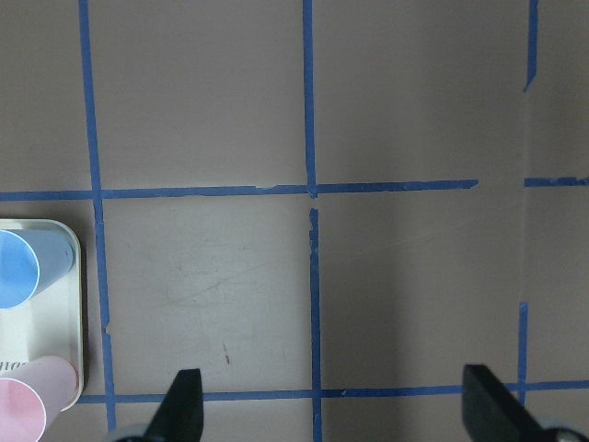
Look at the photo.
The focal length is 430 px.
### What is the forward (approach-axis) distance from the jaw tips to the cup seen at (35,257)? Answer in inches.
9.3 in

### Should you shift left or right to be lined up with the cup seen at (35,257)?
left

